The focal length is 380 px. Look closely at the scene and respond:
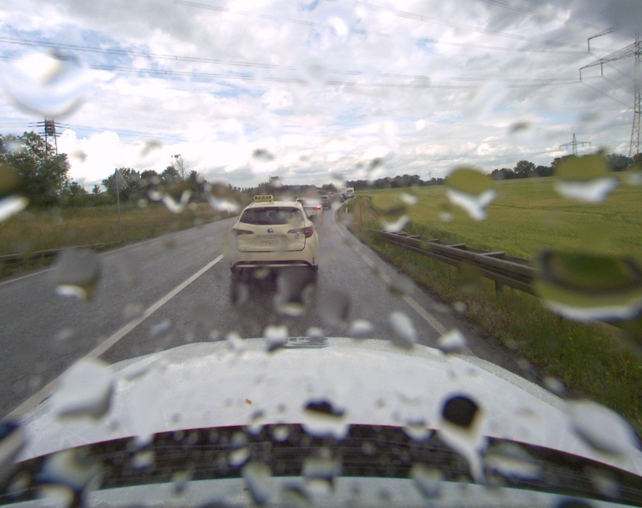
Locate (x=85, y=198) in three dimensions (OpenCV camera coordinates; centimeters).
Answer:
(-5002, -1138, 7524)

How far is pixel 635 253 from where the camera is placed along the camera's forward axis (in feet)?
41.3

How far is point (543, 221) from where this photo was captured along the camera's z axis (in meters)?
22.2

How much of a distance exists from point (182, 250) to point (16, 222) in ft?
97.7

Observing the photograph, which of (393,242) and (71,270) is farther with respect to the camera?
(393,242)

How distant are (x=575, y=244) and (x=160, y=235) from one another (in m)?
16.2

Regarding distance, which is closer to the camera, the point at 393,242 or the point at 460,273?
the point at 460,273

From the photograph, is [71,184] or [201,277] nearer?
[201,277]

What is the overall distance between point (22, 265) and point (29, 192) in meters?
58.0

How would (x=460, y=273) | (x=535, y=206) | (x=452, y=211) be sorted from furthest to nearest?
(x=535, y=206)
(x=452, y=211)
(x=460, y=273)

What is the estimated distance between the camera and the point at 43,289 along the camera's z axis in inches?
255

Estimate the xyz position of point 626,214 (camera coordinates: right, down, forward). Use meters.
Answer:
(17.81, -2.41, 23.49)

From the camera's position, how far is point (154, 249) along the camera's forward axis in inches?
452

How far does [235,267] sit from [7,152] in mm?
61694

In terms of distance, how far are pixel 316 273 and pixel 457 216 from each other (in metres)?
23.5

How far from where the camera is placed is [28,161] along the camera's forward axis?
50.8 meters

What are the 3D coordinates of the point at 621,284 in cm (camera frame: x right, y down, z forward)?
(593, 53, 817)

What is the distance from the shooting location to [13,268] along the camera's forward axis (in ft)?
26.4

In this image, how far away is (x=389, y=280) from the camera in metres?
6.93

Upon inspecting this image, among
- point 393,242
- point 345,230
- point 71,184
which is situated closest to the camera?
point 393,242

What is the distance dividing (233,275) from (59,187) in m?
63.7

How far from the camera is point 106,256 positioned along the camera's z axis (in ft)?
32.8

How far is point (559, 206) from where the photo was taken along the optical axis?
111ft
